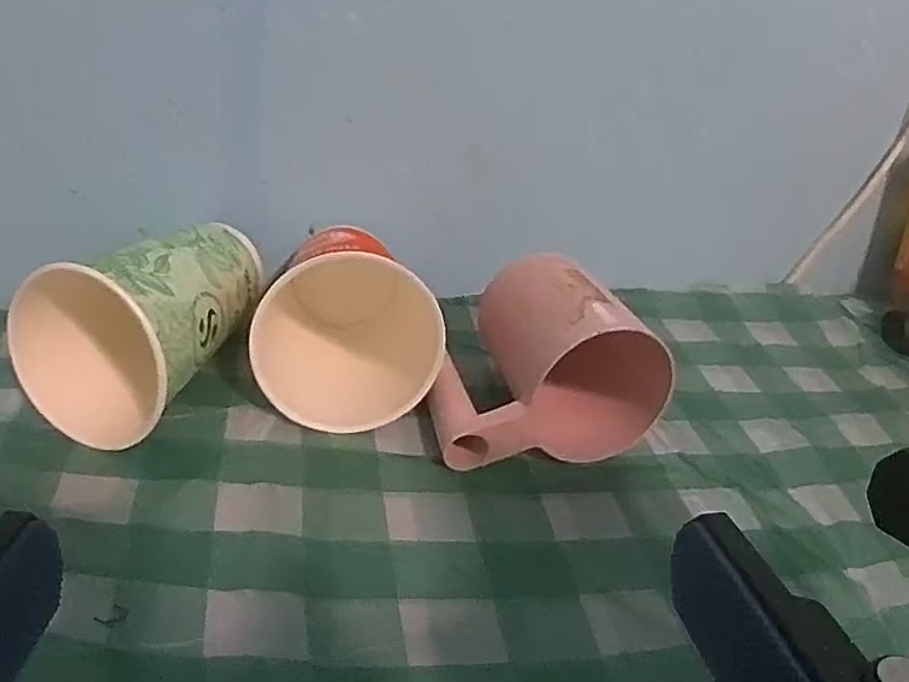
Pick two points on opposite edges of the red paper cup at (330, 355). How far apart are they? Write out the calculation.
Real span ≈ 9.1 cm
Endpoints: (278, 412), (409, 271)
Span in pixels = √((409 − 278)² + (412 − 271)²) = 192 px
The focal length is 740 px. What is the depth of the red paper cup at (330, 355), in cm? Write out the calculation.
Depth = focal length × real span ÷ span in pixels = 740 × 9.1 ÷ 192 = 35.1 cm
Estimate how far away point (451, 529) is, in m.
0.294
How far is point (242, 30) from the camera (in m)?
0.378
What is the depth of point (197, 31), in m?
0.374
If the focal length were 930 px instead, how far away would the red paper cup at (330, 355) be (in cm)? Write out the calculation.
Depth = focal length × real span ÷ span in pixels = 930 × 9.1 ÷ 192 = 44.1 cm
